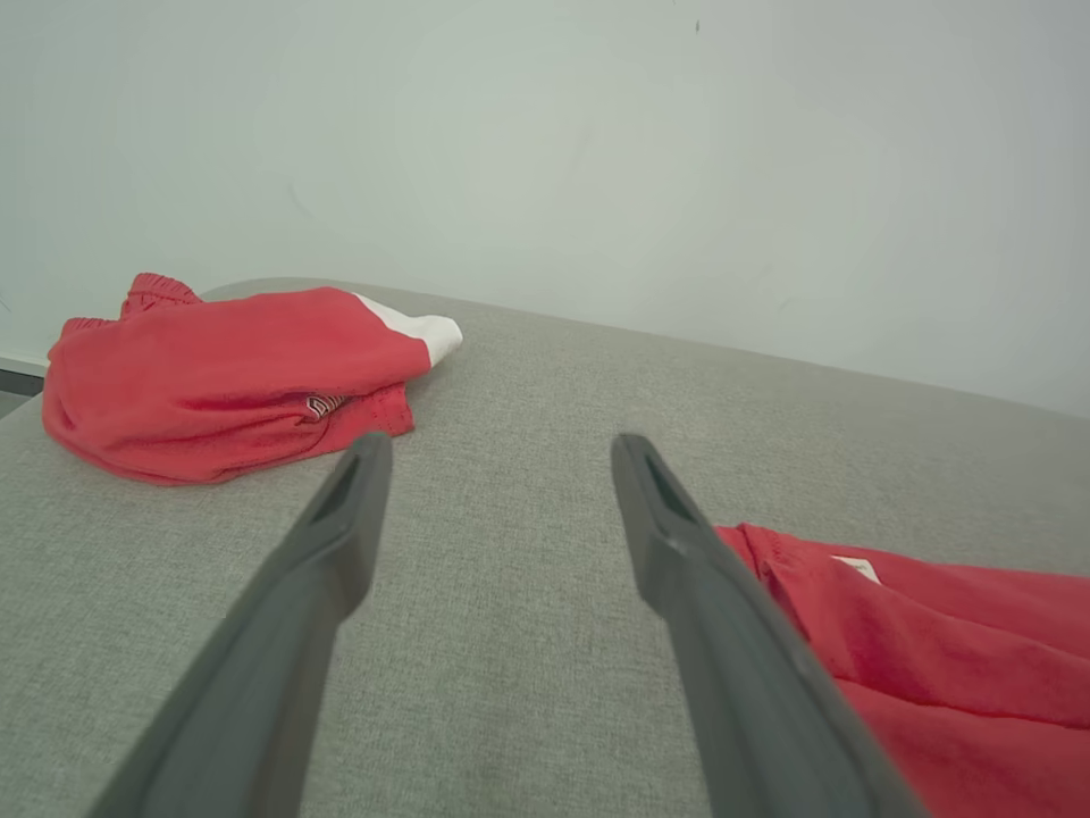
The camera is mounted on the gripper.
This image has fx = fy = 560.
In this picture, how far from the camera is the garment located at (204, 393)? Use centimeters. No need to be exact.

Approximately 26 centimeters.

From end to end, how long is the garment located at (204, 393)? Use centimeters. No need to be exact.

It comes to about 19 centimeters.

